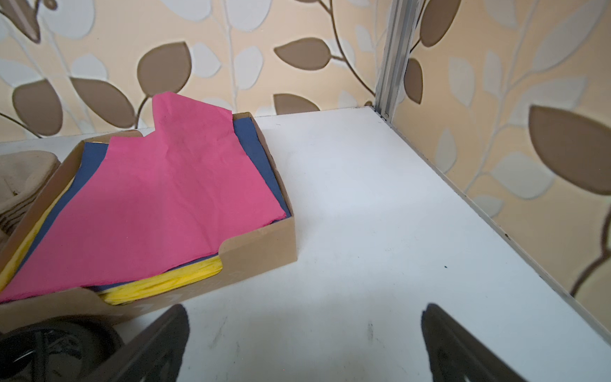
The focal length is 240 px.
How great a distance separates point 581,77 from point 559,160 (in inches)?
2.98

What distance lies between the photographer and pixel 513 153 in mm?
295

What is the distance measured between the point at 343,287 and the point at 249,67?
1.295ft

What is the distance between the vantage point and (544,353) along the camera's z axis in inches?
6.92

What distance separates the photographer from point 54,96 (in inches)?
15.53

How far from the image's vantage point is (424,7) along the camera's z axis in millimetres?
403

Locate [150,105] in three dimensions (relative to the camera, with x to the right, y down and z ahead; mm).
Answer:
(-292, -151, 435)

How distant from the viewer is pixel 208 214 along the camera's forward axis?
199 millimetres

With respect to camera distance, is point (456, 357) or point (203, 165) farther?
point (203, 165)

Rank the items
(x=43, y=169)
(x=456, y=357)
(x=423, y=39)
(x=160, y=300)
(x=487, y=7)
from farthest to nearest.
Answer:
(x=423, y=39)
(x=487, y=7)
(x=43, y=169)
(x=160, y=300)
(x=456, y=357)

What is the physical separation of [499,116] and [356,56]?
270 millimetres

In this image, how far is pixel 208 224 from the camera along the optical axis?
19.2 cm

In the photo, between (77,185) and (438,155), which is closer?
(77,185)

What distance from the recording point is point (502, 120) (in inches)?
11.93

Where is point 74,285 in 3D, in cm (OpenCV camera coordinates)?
(-15.7, 6.0, 16.0)

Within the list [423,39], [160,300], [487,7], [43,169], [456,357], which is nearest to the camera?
[456,357]

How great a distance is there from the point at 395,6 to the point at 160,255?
20.09 inches

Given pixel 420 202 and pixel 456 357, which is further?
pixel 420 202

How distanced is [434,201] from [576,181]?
0.127 meters

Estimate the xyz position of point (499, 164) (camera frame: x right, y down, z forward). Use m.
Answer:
(0.255, -0.033, 0.314)

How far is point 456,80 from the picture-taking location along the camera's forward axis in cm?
36.1

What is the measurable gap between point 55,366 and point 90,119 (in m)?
0.445

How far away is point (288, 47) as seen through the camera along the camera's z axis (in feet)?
1.408
